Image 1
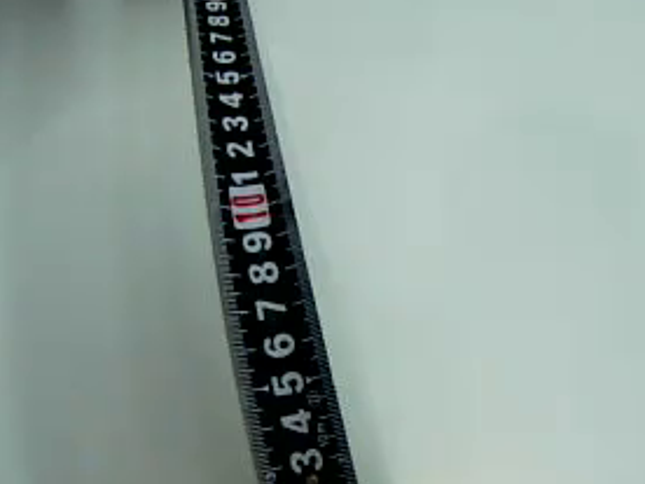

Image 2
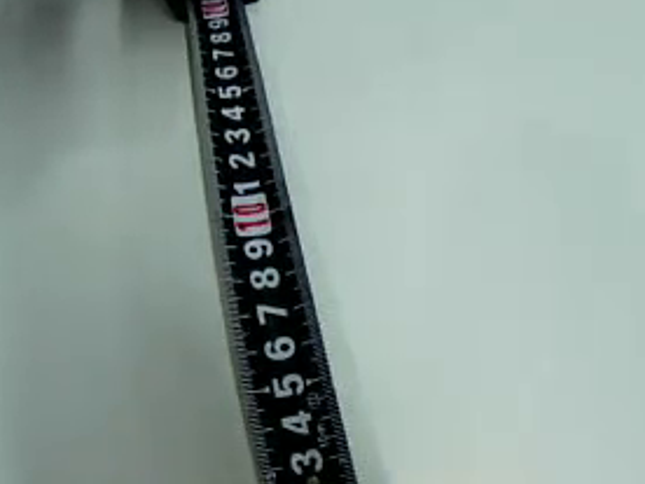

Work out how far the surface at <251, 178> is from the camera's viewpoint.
The surface at <251, 178> lies at roughly 143 millimetres from the camera.
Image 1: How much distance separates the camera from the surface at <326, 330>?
The surface at <326, 330> sits 136 millimetres from the camera.
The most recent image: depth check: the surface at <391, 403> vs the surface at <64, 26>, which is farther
Measured from the camera, the farther of the surface at <391, 403> and the surface at <64, 26> is the surface at <64, 26>.
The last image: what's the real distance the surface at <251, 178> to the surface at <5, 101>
The surface at <251, 178> and the surface at <5, 101> sit about 146 millimetres from each other.
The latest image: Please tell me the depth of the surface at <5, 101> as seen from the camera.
The range from the camera to the surface at <5, 101> is 192 millimetres.
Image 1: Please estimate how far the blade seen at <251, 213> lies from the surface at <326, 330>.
The straight-line distance between the blade seen at <251, 213> and the surface at <326, 330> is 38 millimetres.
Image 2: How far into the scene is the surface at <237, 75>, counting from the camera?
The photo places the surface at <237, 75> at a depth of 158 millimetres.
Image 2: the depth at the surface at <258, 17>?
The surface at <258, 17> has a depth from the camera of 191 millimetres.
